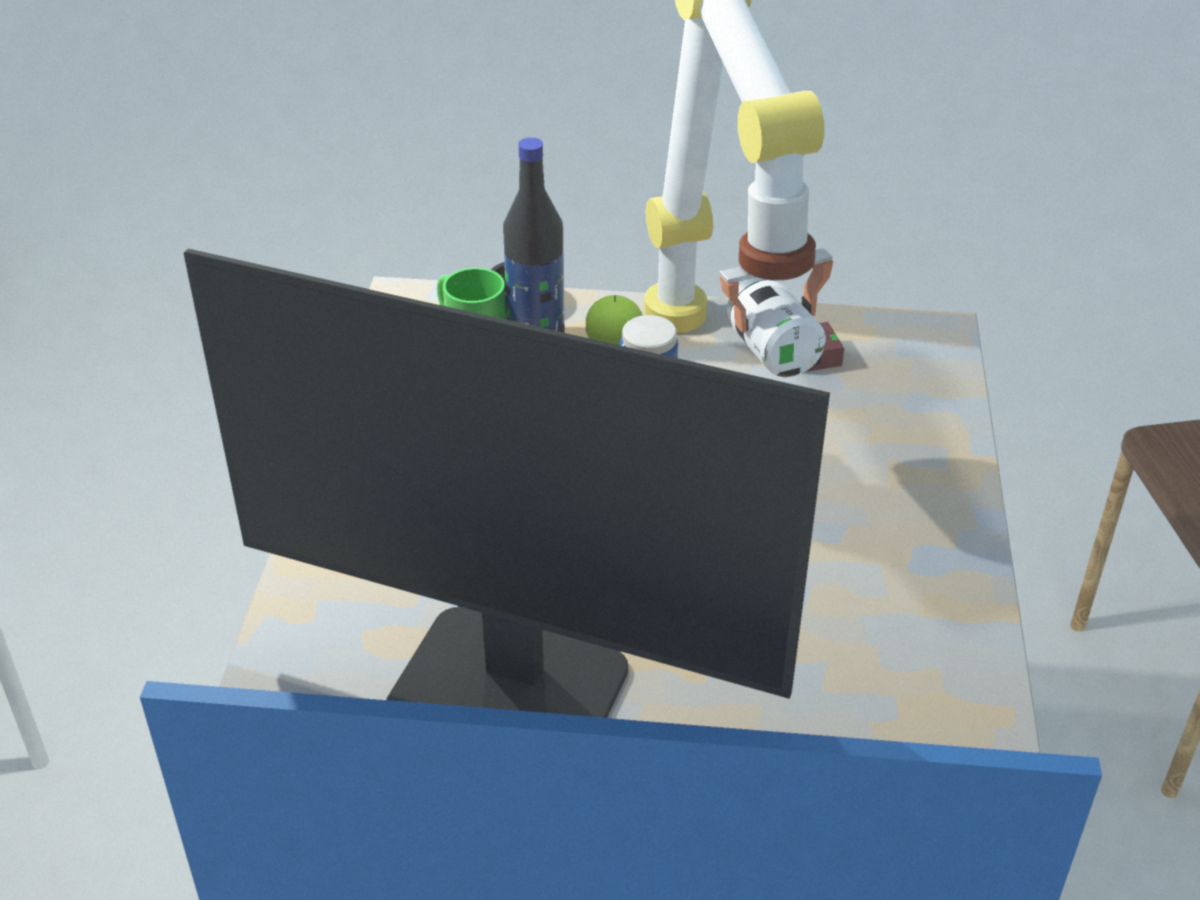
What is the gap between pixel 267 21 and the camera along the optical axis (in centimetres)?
479.0

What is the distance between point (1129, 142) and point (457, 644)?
322.9 centimetres

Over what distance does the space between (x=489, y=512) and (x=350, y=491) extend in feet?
0.489

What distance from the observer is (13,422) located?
10.810 ft

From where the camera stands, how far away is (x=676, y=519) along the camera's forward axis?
4.434 feet

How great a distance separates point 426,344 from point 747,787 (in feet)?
1.625

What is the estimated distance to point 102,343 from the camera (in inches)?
138.23

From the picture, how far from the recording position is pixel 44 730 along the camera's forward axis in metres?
2.659

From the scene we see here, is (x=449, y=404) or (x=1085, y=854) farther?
(x=1085, y=854)

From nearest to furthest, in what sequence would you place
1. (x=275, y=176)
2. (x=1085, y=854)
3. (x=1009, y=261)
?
(x=1085, y=854) → (x=1009, y=261) → (x=275, y=176)

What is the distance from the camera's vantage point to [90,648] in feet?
9.197

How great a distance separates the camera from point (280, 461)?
1494 millimetres

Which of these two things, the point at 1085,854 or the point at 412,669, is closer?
the point at 412,669

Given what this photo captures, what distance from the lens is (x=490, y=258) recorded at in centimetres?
378.1

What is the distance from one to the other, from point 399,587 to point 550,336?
0.397 m

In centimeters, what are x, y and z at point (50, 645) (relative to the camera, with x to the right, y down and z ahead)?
(-100.5, 35.8, 280.9)

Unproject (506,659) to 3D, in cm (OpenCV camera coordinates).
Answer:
(-9.6, 21.5, 157.7)
